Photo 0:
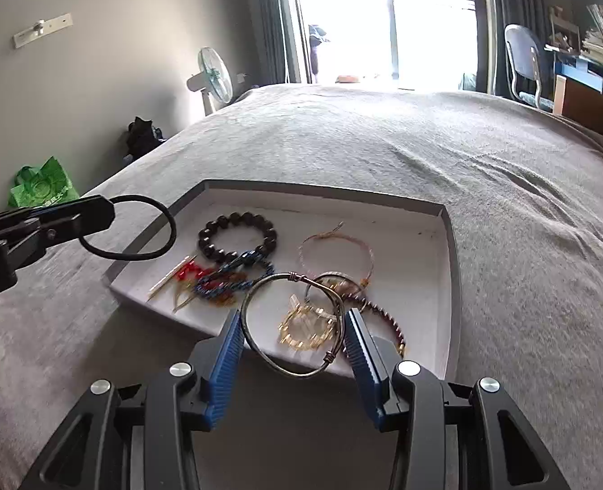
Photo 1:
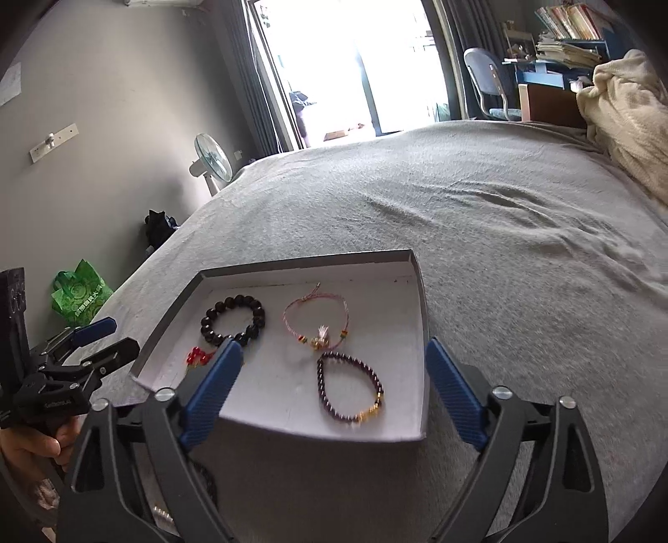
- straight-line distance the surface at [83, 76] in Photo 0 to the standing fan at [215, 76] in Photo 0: 32.6 inches
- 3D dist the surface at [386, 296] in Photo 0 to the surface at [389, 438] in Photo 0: 4.5 inches
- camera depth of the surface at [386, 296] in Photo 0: 8.6 inches
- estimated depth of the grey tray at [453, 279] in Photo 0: 7.5 inches
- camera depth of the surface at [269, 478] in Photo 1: 5.6 inches
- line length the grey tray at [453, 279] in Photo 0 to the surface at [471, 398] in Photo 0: 5.6 inches
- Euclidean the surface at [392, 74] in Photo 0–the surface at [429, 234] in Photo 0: 98.0 inches
